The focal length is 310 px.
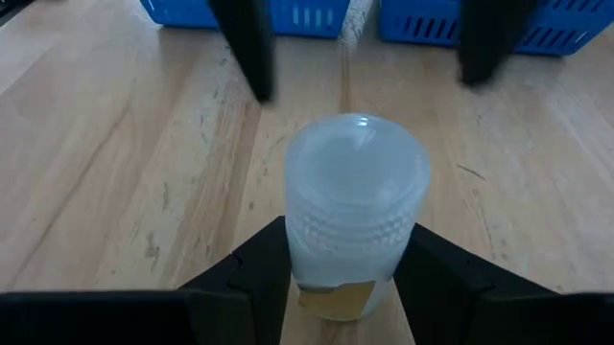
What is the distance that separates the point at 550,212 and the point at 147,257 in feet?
0.542

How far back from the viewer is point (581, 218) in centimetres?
12.9

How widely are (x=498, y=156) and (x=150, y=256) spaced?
0.160 metres

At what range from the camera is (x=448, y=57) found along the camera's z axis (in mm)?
198

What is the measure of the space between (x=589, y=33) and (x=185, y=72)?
23.9 centimetres

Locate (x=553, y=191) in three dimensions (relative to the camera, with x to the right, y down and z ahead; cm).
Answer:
(11.0, 0.8, 13.8)

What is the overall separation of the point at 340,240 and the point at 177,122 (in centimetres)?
12.4

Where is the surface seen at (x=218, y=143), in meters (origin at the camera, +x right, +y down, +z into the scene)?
(-0.044, -0.014, 0.147)

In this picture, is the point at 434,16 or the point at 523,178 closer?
the point at 523,178

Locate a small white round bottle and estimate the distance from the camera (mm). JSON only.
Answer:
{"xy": [355, 207], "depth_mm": 56}

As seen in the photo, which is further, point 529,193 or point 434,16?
point 434,16

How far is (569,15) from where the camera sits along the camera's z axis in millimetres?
172

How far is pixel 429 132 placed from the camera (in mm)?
156

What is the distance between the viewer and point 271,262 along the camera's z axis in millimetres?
71

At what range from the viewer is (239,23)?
0.065 metres

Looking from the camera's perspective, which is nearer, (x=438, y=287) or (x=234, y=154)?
(x=438, y=287)

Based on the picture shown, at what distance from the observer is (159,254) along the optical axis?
0.114m

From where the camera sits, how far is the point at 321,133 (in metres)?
0.070
